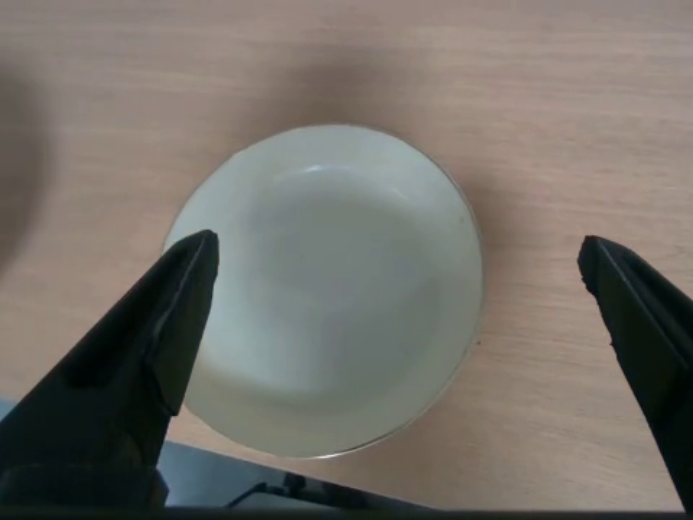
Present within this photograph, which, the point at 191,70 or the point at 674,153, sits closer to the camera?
the point at 674,153

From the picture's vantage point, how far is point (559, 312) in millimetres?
192

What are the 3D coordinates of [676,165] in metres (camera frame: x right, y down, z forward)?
(0.149, -0.043, 0.205)

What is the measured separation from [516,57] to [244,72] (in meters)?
0.152

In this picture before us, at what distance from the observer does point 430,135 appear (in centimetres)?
23.5

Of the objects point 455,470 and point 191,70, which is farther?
point 191,70

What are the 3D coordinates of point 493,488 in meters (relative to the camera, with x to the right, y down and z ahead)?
(0.055, 0.086, 0.174)

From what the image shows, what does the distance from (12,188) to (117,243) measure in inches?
3.41

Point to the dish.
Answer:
(327, 289)

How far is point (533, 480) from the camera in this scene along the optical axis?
172 millimetres

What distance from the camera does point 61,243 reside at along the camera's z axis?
25.6 cm

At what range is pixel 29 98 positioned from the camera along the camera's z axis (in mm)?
304

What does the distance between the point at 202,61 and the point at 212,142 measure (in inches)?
2.46

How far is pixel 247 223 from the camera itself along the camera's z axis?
0.238 m

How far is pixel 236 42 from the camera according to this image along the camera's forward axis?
0.943ft

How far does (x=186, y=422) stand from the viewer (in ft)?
0.683

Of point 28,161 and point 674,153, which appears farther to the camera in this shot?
point 28,161

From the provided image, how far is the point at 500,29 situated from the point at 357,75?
0.082 meters
